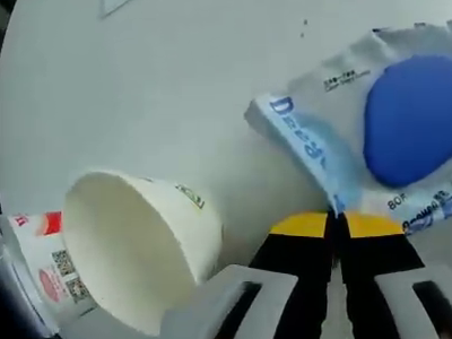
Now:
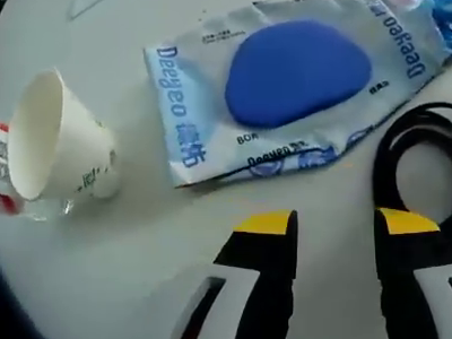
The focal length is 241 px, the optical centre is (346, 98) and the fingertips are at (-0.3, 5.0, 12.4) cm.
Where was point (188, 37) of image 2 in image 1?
[303, 82]
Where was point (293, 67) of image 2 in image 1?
[429, 114]
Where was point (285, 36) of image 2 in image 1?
[413, 76]
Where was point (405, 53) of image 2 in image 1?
out of view
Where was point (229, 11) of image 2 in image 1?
[350, 43]
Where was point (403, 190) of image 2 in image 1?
out of view
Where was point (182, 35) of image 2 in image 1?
[296, 79]
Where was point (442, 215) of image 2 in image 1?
out of view
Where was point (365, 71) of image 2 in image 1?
out of view
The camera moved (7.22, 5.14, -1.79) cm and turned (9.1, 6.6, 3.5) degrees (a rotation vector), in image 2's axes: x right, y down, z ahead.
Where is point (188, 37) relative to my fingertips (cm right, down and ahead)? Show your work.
Same point in image 1: (303, 82)
Lens distortion: too large to triangulate
Depth by eye: about 15.2 cm
Right of the camera: about -12.2 cm
Down from the camera: about -4.7 cm
Offset = (right, down, depth) - fingertips = (-12.2, -4.7, 15.2) - (-0.3, 5.0, 12.4) = (-11.9, -9.7, 2.8) cm
Between the fingers? no
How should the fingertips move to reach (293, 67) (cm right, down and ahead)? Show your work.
Same point in image 1: (429, 114)
Lens distortion: small
Corrected for the turn = (429, 114) rotated by (-9.1, -6.6, -3.5) degrees = (402, 148)
Parallax in x = 402 - 293 = 109 px
Pixels from centre = 402 - 346 = 56 px
Depth = (focal length * move right - pixels from centre * move ahead) / parallax = (241 * 7.22 - 56 * (-1.79)) / 109 = (1740.02 - (-100.24)) / 109 = 1840.26 / 109 = 16.9 cm
Right of the camera = (x - centre x) * depth / focal length = (293 - 346) * 16.9 / 241 = -3.7 cm
Down from the camera = (y - centre y) * depth / focal length = (67 - 98) * 16.9 / 241 = -2.2 cm
Offset = (right, down, depth) - fingertips = (-3.7, -2.2, 16.9) - (-0.3, 5.0, 12.4) = (-3.4, -7.2, 4.5) cm
Between the fingers? no
